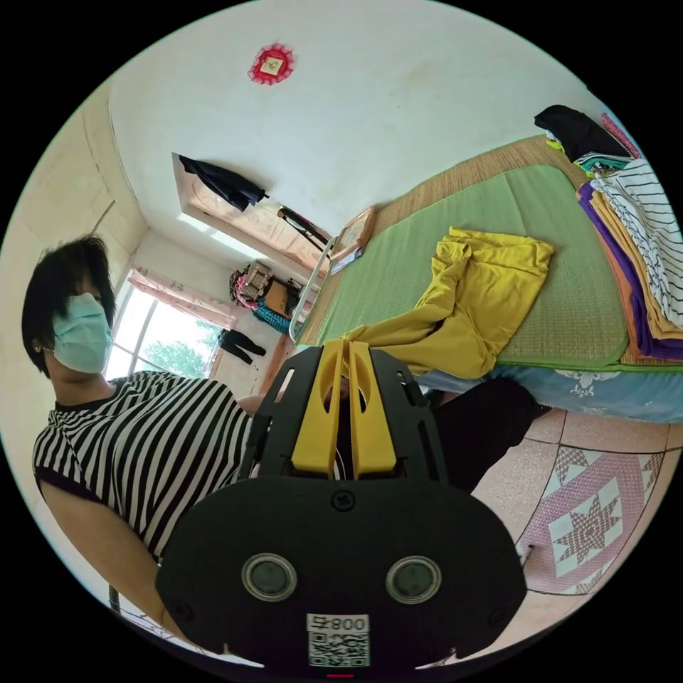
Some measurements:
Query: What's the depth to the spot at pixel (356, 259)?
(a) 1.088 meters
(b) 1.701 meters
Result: a
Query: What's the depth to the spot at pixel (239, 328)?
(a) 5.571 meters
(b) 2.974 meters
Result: b
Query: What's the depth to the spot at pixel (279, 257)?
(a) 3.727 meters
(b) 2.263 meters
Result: b
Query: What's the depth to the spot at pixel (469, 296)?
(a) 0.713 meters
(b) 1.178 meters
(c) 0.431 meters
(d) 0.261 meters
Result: c
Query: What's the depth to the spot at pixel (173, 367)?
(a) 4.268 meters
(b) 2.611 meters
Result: b
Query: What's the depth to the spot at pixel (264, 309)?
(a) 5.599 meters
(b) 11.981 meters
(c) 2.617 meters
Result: c
